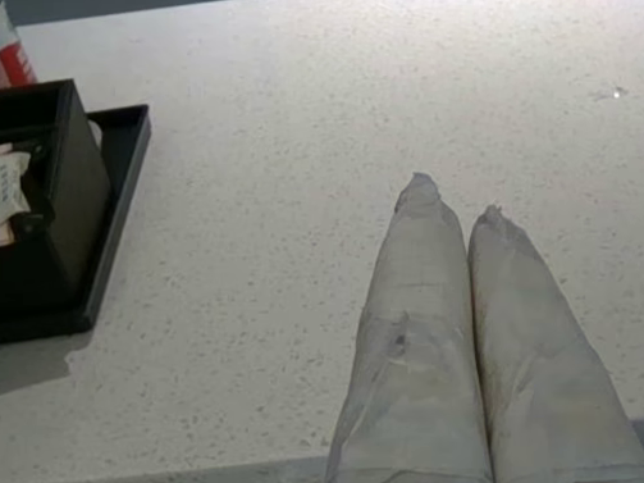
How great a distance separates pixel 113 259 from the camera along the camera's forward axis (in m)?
0.51

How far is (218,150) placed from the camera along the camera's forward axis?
59.4cm

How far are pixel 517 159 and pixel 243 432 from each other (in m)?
0.27

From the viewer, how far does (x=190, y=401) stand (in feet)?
1.31

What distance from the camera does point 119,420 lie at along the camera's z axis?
0.40 metres

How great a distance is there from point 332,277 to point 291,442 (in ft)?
0.39

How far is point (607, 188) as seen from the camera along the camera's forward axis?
0.49 m

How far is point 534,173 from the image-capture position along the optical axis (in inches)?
20.30

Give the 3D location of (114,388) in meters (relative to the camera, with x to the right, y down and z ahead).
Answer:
(-0.104, 0.075, 0.417)

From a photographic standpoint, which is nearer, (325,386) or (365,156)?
(325,386)

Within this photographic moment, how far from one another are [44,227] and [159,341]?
0.08 m

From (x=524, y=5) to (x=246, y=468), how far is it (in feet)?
1.73

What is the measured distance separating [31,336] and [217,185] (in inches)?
6.29

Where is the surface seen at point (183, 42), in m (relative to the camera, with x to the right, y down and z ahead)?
(-0.122, -0.174, 0.755)

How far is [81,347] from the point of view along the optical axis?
444 mm

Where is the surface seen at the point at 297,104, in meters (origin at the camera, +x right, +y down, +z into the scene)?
(-0.018, -0.102, 0.635)

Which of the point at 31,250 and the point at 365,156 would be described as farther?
the point at 365,156

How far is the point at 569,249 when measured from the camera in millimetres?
452

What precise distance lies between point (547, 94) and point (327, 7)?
10.61 inches

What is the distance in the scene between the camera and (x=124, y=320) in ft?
1.50
